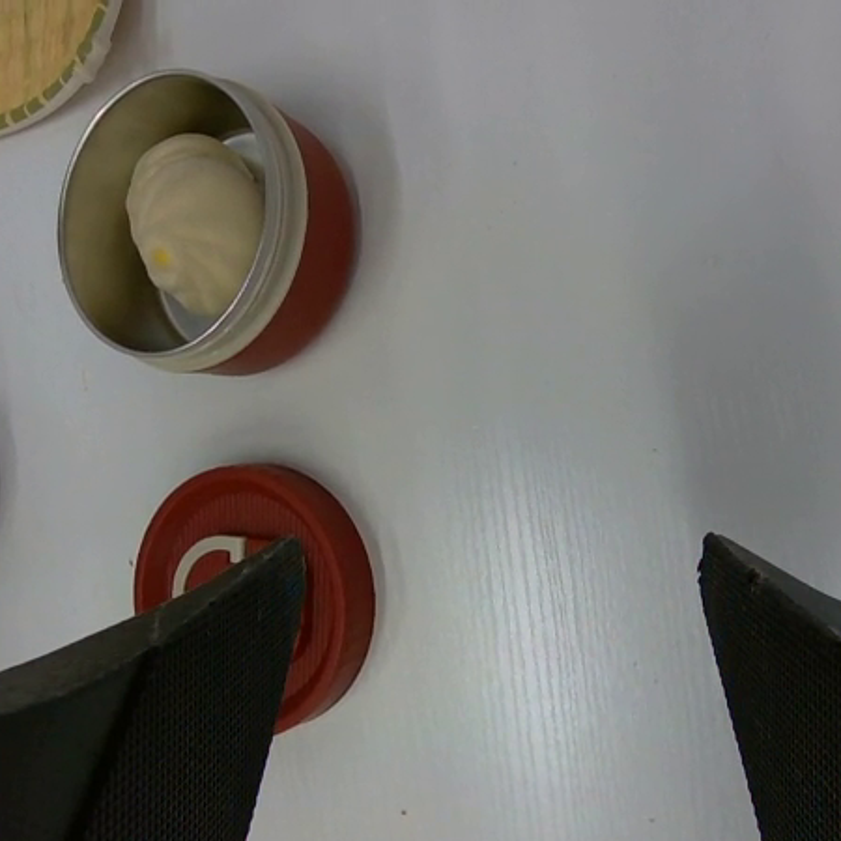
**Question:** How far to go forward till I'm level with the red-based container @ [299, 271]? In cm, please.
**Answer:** ~14.6 centimetres.

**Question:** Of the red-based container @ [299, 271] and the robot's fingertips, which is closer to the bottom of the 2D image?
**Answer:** The robot's fingertips.

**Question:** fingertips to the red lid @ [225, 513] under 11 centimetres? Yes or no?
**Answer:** No.

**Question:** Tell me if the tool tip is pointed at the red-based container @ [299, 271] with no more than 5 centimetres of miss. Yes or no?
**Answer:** No.

